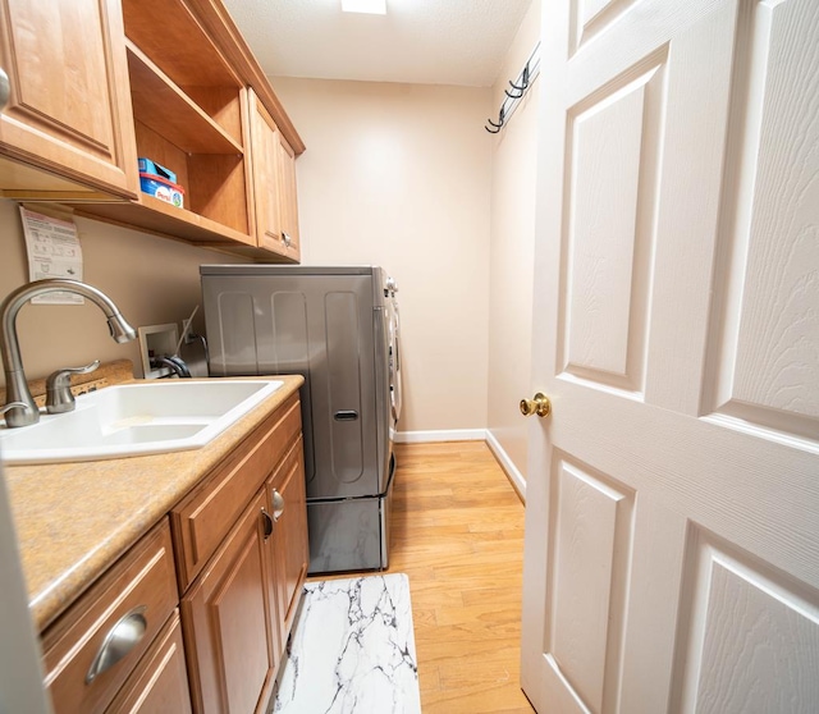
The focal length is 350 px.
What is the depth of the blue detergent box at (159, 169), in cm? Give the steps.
Edge pixels: (138, 164), (176, 175)
Physical span ≈ 12.5 cm
Apparent span = √((176 - 138)² + (175 - 164)²) = 40 px
Depth = focal length × physical span / apparent span = 350 × 12.5 / 40 = 109.4 cm
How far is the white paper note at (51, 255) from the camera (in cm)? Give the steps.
Edge pixels: (47, 215), (59, 305)
Physical span ≈ 26.2 cm
Apparent span = √((59 - 47)² + (305 - 215)²) = 91 px
Depth = focal length × physical span / apparent span = 350 × 26.2 / 91 = 100.8 cm
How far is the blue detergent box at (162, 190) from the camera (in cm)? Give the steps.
Edge pixels: (139, 180), (184, 198)
Physical span ≈ 15.3 cm
Apparent span = √((184 - 139)² + (198 - 180)²) = 48 px
Depth = focal length × physical span / apparent span = 350 × 15.3 / 48 = 111.6 cm
